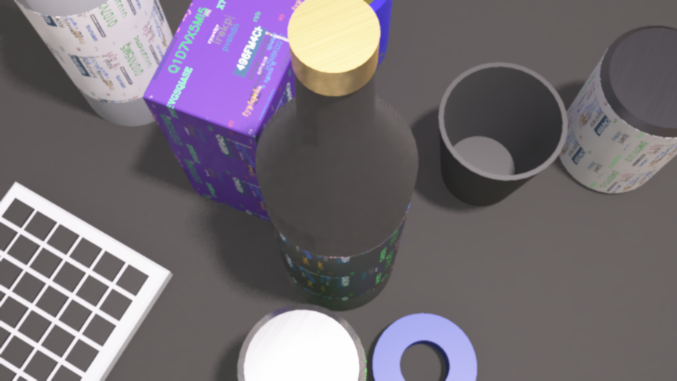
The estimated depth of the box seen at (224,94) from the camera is 40 cm.
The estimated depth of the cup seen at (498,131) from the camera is 55 cm.
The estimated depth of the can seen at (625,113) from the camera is 45 cm.
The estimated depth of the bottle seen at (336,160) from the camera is 31 cm.
